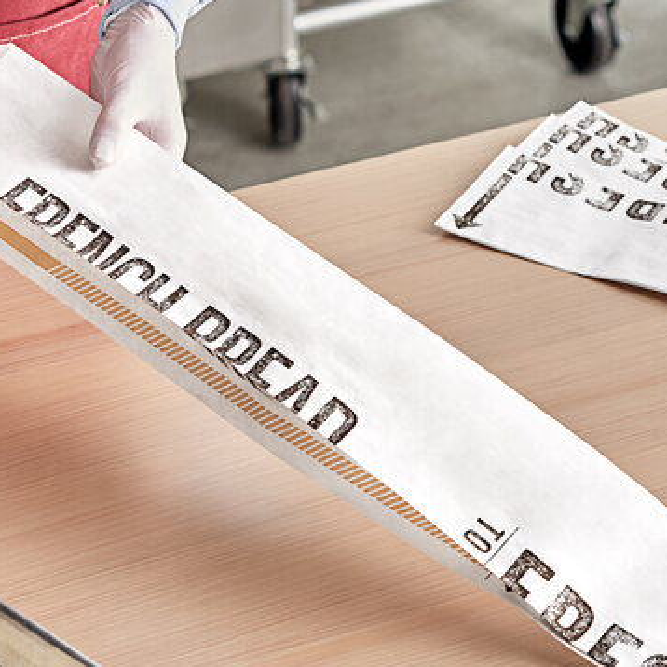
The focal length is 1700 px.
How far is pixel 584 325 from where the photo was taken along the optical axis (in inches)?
47.2

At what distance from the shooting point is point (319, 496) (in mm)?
1084

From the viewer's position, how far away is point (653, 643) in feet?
3.10

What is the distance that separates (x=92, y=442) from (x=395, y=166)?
39 centimetres

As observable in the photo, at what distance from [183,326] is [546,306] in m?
0.30

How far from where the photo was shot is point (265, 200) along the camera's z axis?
1.35 m

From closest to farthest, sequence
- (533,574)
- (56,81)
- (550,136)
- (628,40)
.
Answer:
(533,574) < (56,81) < (550,136) < (628,40)

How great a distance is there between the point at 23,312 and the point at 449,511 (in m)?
0.41

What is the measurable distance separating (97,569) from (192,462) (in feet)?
0.36

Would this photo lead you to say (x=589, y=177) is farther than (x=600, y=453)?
Yes

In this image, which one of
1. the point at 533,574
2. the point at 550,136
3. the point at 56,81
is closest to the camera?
the point at 533,574

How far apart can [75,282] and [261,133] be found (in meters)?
2.20

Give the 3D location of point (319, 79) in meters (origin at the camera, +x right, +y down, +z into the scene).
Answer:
(-0.03, -0.51, 3.40)

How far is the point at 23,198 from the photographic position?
1.08m

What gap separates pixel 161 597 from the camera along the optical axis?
1.01 meters

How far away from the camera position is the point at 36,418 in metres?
1.15

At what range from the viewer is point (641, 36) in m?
3.45

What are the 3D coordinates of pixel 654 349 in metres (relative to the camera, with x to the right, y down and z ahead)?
(0.22, 0.01, 1.17)

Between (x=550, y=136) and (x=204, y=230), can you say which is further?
(x=550, y=136)

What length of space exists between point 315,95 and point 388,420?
240cm

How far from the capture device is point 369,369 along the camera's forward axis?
105 centimetres

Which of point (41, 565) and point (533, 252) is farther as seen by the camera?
point (533, 252)

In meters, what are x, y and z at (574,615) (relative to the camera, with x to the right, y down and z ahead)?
(0.13, 0.16, 0.95)
